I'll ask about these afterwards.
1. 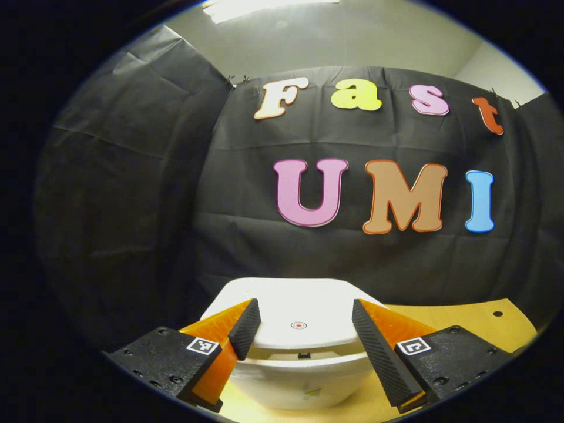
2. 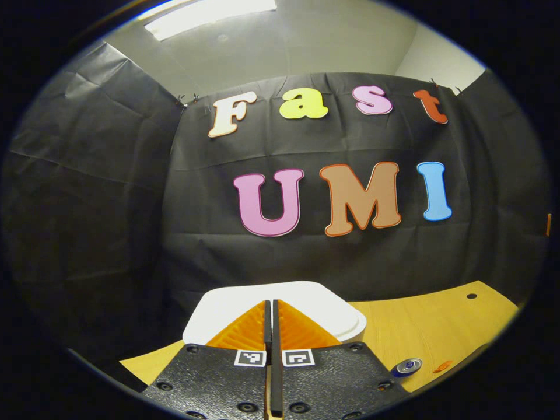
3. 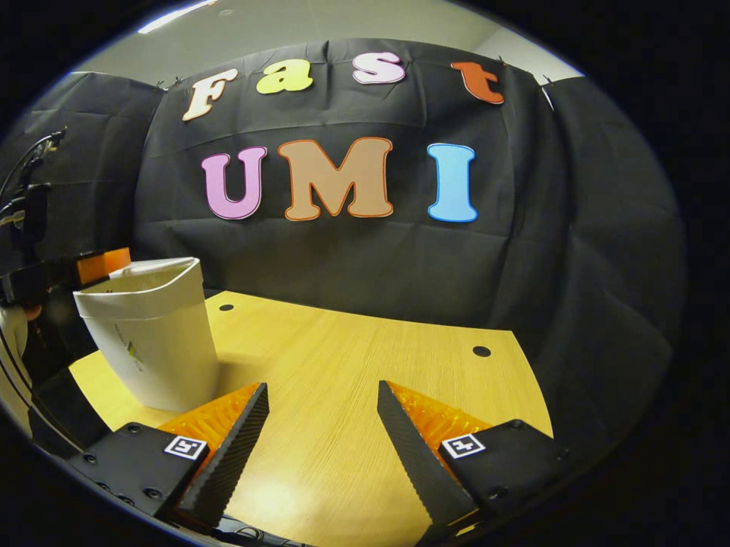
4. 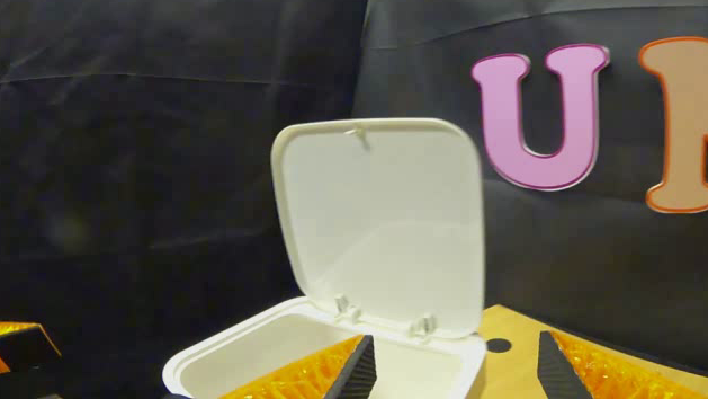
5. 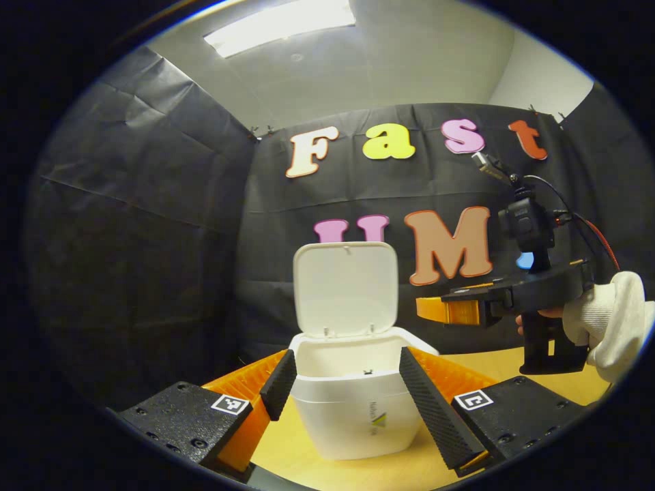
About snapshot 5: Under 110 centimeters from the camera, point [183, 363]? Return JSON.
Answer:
{"answer": true}
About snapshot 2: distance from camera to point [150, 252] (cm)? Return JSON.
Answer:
{"answer_cm": 66.2}
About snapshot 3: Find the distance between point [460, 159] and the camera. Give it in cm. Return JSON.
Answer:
{"answer_cm": 64.1}
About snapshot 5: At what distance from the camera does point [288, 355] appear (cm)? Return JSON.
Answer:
{"answer_cm": 13.1}
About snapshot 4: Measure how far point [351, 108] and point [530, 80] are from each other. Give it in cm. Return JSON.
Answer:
{"answer_cm": 64.7}
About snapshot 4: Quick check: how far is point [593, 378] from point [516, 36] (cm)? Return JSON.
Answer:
{"answer_cm": 69.0}
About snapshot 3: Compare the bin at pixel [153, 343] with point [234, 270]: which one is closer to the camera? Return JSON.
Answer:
{"answer": "bin at pixel [153, 343]"}
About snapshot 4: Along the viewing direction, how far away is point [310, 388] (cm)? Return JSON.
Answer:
{"answer_cm": 10.6}
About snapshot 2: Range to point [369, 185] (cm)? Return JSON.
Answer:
{"answer_cm": 62.0}
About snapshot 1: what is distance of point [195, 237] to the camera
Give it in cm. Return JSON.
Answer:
{"answer_cm": 88.0}
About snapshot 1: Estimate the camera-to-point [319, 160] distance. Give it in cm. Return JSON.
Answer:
{"answer_cm": 64.5}
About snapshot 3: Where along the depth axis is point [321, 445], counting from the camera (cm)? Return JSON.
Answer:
{"answer_cm": 27.8}
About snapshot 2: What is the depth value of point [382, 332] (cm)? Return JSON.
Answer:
{"answer_cm": 35.8}
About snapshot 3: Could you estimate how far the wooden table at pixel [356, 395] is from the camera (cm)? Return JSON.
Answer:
{"answer_cm": 40.0}
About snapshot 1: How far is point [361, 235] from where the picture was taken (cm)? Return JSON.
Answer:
{"answer_cm": 60.4}
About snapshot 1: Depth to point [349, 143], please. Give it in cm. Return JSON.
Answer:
{"answer_cm": 60.3}
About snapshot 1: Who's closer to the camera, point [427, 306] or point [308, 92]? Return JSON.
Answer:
{"answer": "point [427, 306]"}
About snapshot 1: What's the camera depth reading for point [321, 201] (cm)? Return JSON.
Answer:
{"answer_cm": 65.5}
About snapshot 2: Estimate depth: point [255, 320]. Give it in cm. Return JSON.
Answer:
{"answer_cm": 11.0}
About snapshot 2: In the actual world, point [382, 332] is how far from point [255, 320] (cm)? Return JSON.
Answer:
{"answer_cm": 50.7}
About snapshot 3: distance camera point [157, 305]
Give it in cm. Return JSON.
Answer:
{"answer_cm": 23.5}
